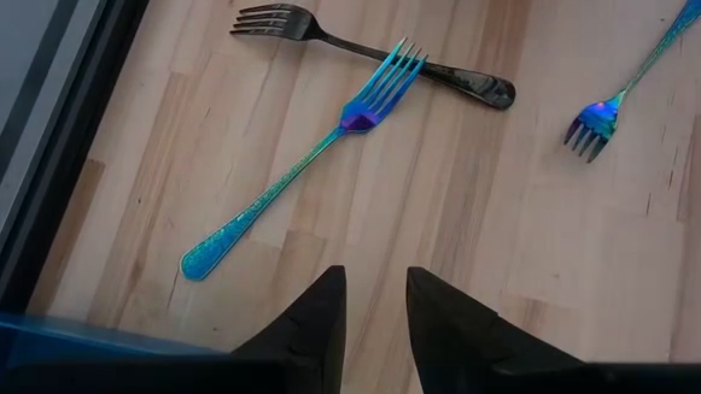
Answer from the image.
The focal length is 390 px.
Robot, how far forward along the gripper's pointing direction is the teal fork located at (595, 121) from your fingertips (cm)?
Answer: around 15.4 cm
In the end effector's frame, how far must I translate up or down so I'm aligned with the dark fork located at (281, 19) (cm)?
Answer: up by 9.4 cm
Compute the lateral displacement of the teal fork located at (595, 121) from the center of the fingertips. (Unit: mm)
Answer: right by 143 mm
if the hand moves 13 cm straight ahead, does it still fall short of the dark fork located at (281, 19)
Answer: yes
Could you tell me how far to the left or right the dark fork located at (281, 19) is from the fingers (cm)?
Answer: left by 5.8 cm
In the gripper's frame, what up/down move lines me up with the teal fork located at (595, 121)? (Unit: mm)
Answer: up by 31 mm
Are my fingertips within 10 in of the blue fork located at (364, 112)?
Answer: yes
